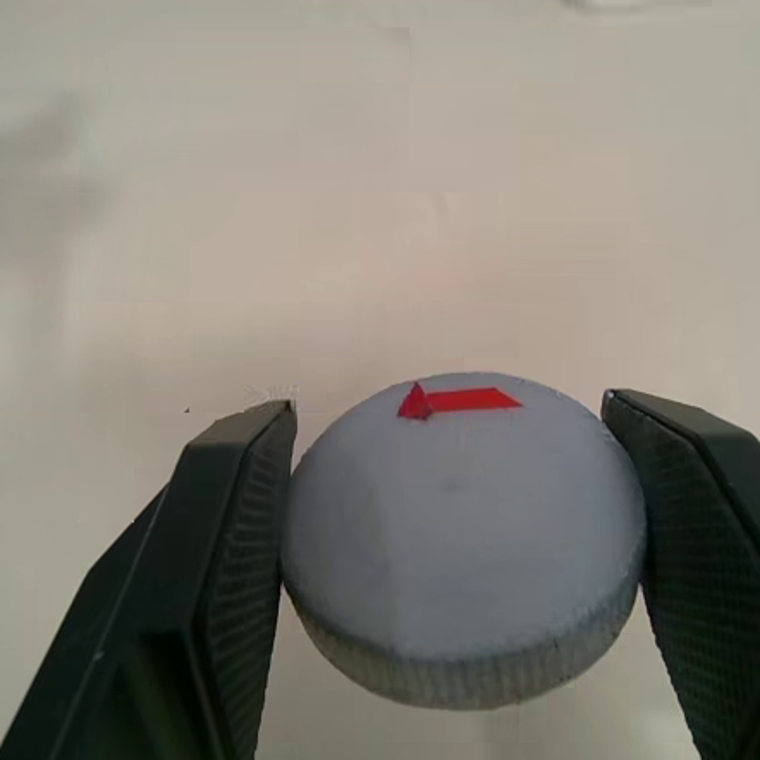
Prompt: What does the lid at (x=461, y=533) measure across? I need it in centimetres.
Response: The lid at (x=461, y=533): about 4.4 cm.

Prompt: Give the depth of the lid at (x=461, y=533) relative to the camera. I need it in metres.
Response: Depth: 0.077 m.

